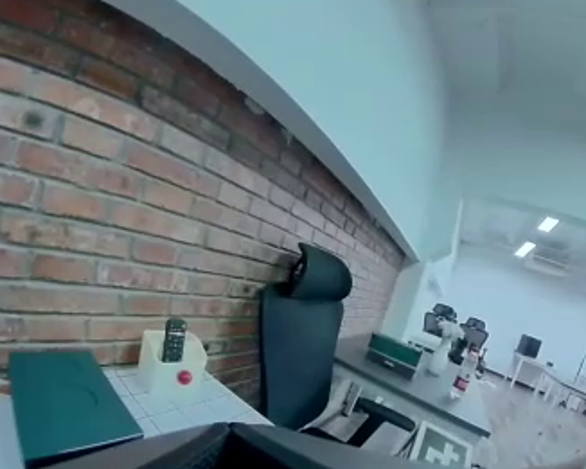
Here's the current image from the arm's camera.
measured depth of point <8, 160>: 27.4 centimetres
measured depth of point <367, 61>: 90.0 centimetres
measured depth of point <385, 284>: 205.0 centimetres
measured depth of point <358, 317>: 167.1 centimetres
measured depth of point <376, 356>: 120.1 centimetres
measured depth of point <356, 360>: 113.9 centimetres
